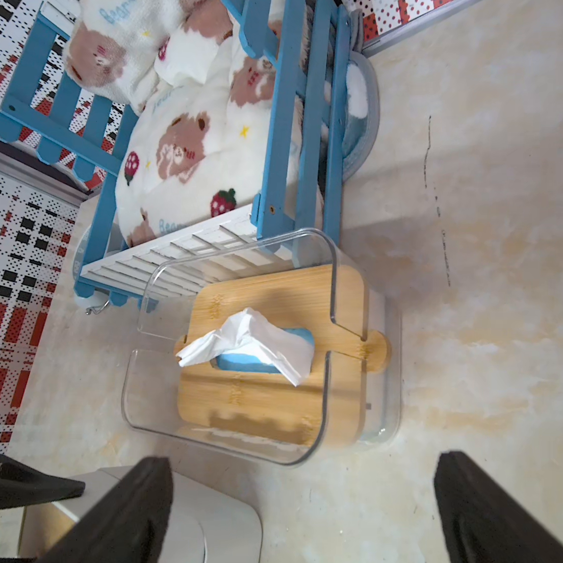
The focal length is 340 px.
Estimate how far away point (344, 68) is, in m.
0.356
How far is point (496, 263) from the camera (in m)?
0.237
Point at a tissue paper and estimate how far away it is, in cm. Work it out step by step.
Location: (246, 334)
Endpoints: (204, 335), (313, 354)
Size in the image = √((313 − 204)² + (354 − 335)²) = 111 px
Physical size ≈ 7.5 cm
Depth = focal length × physical size ÷ size in the image = 340 × 7.5 ÷ 111 = 23.0 cm
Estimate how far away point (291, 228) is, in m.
0.259
